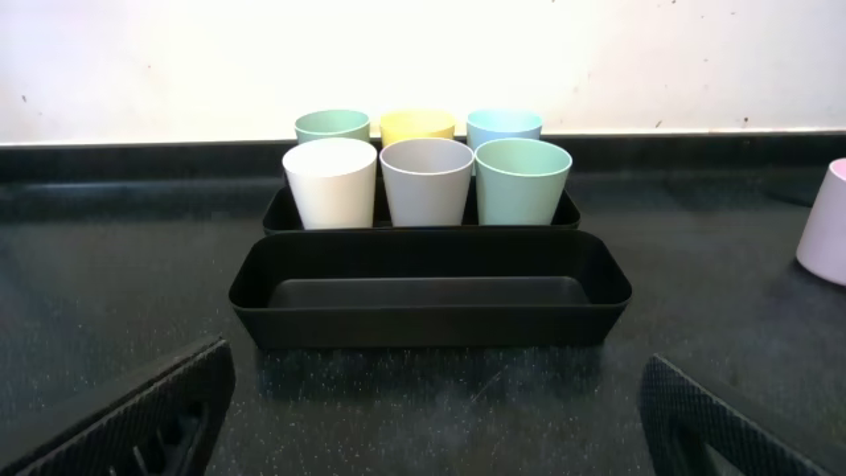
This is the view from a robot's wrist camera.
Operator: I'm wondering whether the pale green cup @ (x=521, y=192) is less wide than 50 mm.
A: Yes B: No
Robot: B
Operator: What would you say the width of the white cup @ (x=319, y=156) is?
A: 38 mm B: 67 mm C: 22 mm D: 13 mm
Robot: B
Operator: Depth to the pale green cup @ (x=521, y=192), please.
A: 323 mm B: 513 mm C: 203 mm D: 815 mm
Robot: A
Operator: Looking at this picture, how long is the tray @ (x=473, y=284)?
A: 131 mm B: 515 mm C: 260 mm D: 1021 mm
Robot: C
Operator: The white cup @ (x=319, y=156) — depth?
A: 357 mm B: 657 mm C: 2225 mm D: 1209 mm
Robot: A
